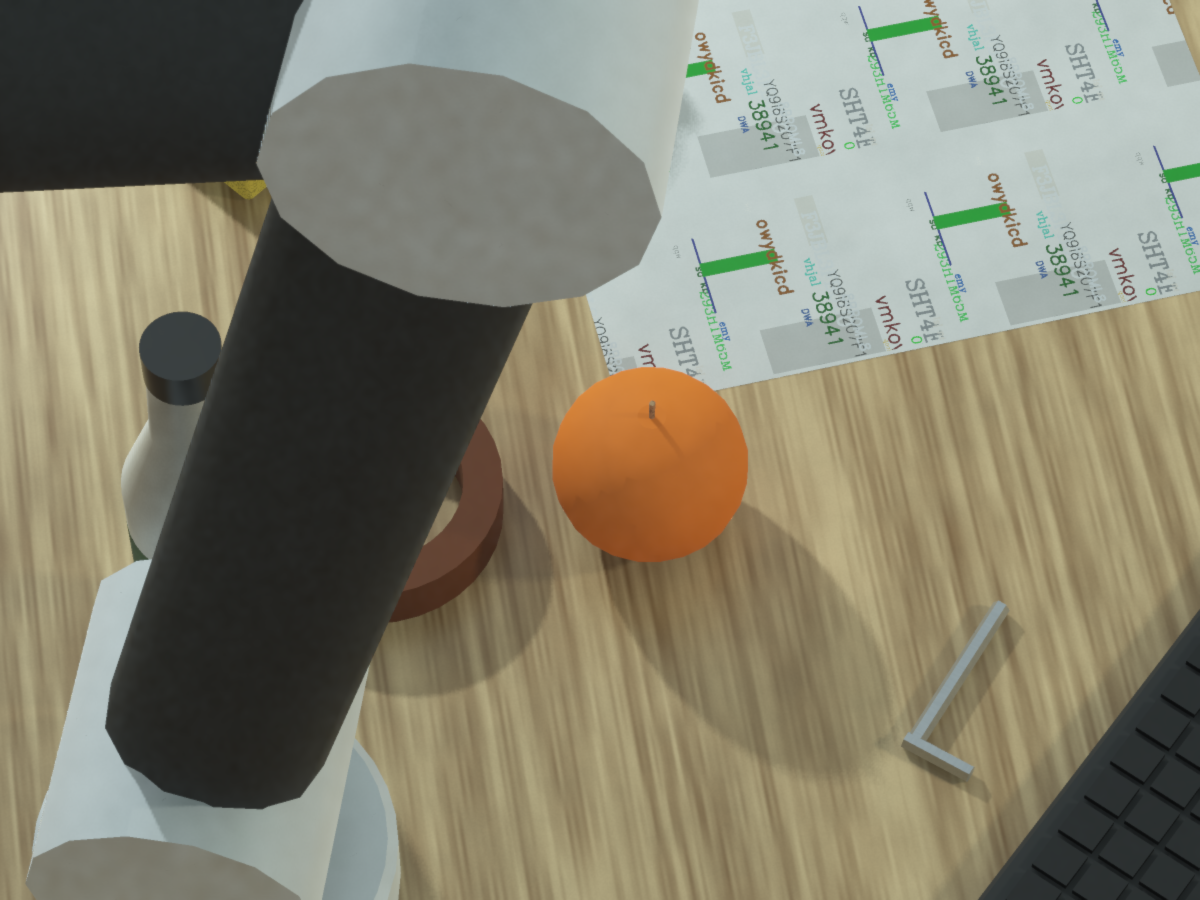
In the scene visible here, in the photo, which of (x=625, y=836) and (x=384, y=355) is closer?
(x=384, y=355)

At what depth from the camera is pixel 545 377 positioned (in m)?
1.745

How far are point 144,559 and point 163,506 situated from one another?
0.043 m

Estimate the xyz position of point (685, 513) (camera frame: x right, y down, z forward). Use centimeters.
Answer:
(3.5, 2.6, 164.6)

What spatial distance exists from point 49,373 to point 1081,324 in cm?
44.5

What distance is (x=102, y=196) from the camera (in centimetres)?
179.3

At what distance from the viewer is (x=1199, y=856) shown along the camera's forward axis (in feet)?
5.280

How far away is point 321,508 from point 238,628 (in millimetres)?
94

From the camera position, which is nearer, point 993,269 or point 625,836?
point 625,836

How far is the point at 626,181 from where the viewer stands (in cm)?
106.9

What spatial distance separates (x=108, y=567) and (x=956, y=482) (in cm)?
35.8

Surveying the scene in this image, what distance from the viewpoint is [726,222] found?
1.788m

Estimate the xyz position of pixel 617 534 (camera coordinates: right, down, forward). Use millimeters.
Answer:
(7, 34, 1653)

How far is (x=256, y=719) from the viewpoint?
1.404 metres

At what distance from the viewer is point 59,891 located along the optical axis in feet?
4.943

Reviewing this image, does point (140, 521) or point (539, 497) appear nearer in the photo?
point (140, 521)

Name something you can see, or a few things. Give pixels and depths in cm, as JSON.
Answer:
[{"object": "hex key", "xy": [947, 694], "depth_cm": 165.8}]

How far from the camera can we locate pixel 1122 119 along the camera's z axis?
1819mm
